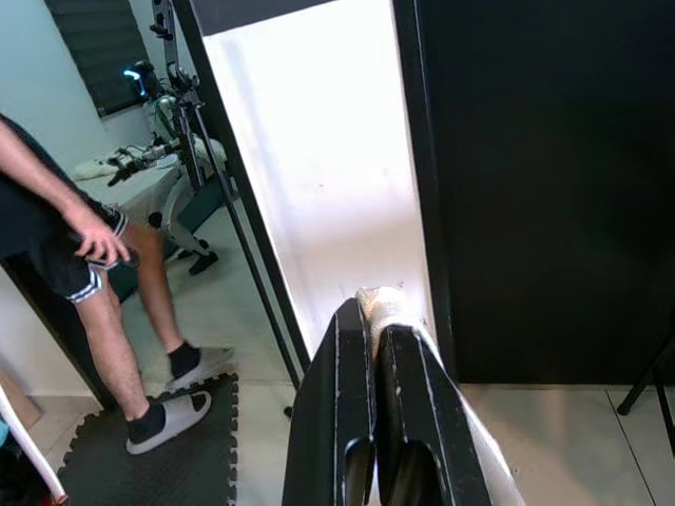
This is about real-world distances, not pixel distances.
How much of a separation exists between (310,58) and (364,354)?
75.6 centimetres

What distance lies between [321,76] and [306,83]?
3.1 centimetres

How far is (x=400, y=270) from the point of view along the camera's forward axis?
3.008ft

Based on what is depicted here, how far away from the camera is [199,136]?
30.73 inches

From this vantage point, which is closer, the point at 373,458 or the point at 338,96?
the point at 373,458

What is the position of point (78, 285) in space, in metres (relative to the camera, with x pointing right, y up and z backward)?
(-0.656, -0.090, -1.080)

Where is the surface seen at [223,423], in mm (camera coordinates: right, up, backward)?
(-333, -502, -1235)

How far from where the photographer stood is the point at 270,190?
35.03 inches

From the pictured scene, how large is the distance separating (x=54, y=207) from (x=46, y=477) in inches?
24.33

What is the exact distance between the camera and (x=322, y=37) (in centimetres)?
72.4

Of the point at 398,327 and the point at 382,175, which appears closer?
the point at 398,327

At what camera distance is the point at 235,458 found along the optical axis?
1.140m

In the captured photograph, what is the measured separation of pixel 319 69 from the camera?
0.753m

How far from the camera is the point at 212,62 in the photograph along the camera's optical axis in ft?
2.584

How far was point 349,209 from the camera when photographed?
2.867ft

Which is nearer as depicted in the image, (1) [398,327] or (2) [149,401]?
(1) [398,327]

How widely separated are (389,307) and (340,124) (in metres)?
0.741
